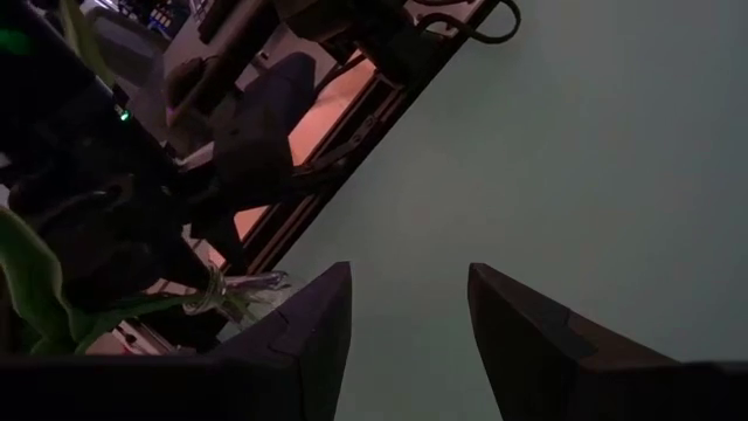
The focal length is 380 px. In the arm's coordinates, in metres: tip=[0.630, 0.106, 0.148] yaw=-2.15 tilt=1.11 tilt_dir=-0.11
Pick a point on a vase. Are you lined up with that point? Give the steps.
Vase: at (240, 291)
Going straight down, the gripper lands at: (580, 356)
Gap right in the image ~ -0.227 m
Gap up in the image ~ 0.069 m
Image right, in the arm's axes = (cos(yaw), sin(yaw)) = (cos(-2.15), sin(-2.15)) = (-0.547, -0.837)
Image up, in the arm's axes = (-sin(yaw), cos(yaw)) = (0.837, -0.547)
Move = gap right * image right + gap up * image up = -0.227 * (-0.547, -0.837) + 0.069 * (0.837, -0.547) = (0.182, 0.152) m
Goal = tip + move = (0.630, 0.106) + (0.182, 0.152) = (0.812, 0.258) m
Length of the move = sqrt(0.182**2 + 0.152**2) = 0.237 m
Lined up (within 0.02 m)? 0.237 >= 0.02, so no
